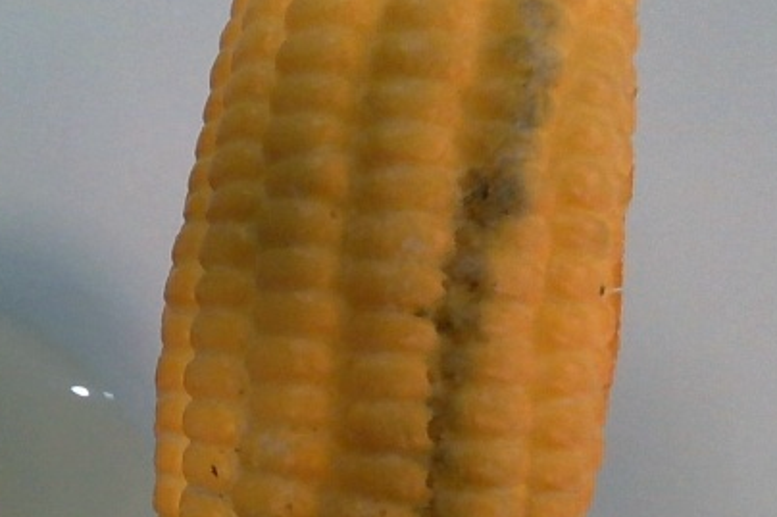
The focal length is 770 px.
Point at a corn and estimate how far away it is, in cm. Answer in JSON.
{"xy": [391, 296], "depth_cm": 6.6}
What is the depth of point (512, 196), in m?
0.065
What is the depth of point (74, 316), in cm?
34.8
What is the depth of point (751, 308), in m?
0.283
